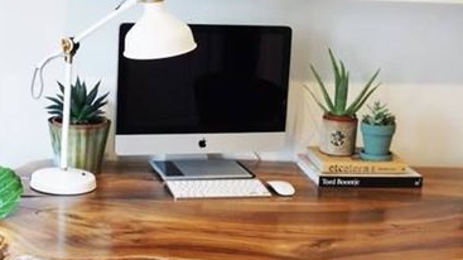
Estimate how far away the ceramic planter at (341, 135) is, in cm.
259.2
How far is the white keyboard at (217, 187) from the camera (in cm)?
237.4
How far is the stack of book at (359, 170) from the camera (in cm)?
250.2
